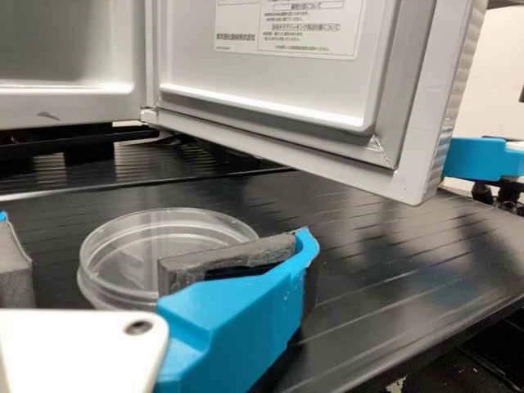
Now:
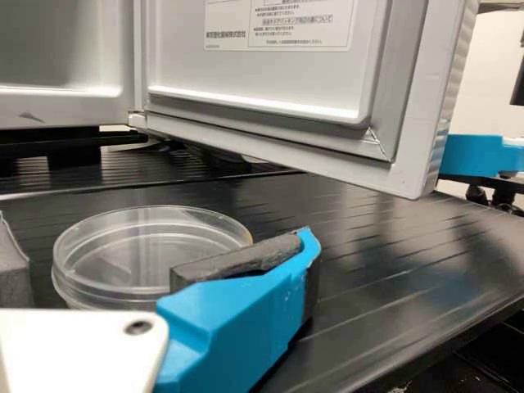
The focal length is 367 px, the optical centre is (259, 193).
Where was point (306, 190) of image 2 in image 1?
[313, 188]
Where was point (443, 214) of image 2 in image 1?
[447, 213]
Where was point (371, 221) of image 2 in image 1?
[377, 221]
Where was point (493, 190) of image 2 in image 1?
[498, 188]
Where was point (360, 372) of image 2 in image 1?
[357, 373]
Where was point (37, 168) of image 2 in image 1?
[54, 164]
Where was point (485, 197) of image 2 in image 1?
[490, 194]
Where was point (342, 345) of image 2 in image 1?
[342, 346]
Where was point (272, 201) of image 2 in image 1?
[279, 199]
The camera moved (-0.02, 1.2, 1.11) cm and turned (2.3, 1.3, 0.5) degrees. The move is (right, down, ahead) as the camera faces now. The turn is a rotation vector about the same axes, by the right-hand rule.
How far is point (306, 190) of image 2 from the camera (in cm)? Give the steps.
Match in image 1: (313, 188)
Lens distortion: small
With the camera's turn undone = (313, 188) rotated by (-2.3, -1.3, -0.5) degrees = (305, 202)
Disparity in y = 202 - 190 = 12 px
Pixels from centre = 202 - 193 = 9 px
Depth = (focal length · move down - pixels from centre · move ahead) / disparity = (367 · 1.2 - 9 · 1.11) / 12 = (440.4 - 9.99) / 12 = 430.41 / 12 = 35.9 cm
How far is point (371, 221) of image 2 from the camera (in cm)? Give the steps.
Match in image 1: (377, 221)
Lens distortion: small
With the camera's turn undone = (377, 221) rotated by (-2.3, -1.3, -0.5) degrees = (369, 235)
Disparity in y = 235 - 221 = 14 px
Pixels from centre = 235 - 193 = 42 px
Depth = (focal length · move down - pixels from centre · move ahead) / disparity = (367 · 1.2 - 42 · 1.11) / 14 = (440.4 - 46.62) / 14 = 393.78 / 14 = 28.1 cm
